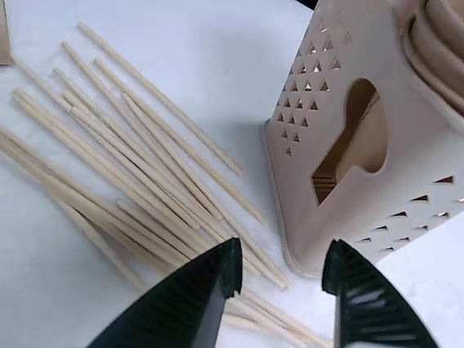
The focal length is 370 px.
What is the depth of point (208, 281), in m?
0.112
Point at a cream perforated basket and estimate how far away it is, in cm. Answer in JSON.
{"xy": [430, 163], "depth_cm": 14.4}
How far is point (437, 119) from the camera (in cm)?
13.2
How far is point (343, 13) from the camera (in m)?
0.183
